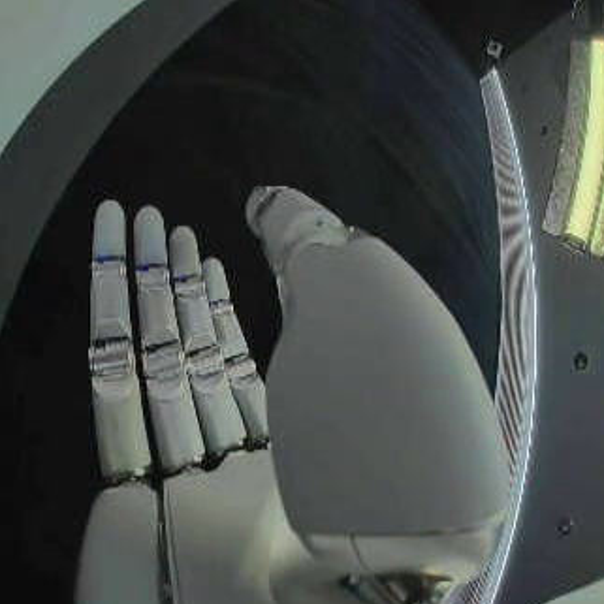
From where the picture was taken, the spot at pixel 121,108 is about 241 mm away.
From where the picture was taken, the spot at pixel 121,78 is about 204 mm away.
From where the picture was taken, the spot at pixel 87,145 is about 210 mm away.
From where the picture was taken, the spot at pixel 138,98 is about 256 mm away.
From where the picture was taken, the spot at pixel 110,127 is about 234 mm away.
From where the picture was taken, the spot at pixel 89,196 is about 222 mm away.
